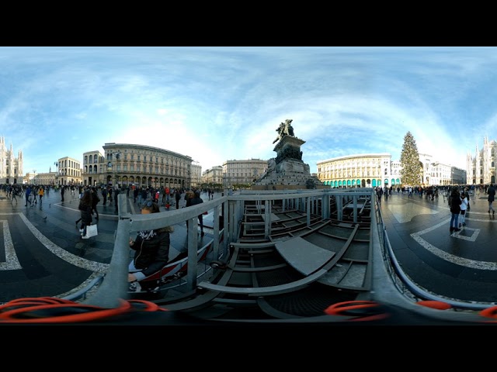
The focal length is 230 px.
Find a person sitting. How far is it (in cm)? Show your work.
Position in the image: (148, 250)
Edges: (137, 291), (158, 204)
Apparent span = √((158 - 137)² + (291 - 204)²) = 89 px
Actual span ≈ 135.9 cm
Distance = focal length × actual span / apparent span = 230 × 135.9 / 89 = 351.2 cm
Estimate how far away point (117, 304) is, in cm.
301.1
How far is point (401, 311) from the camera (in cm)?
302.8
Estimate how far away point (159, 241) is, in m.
3.558
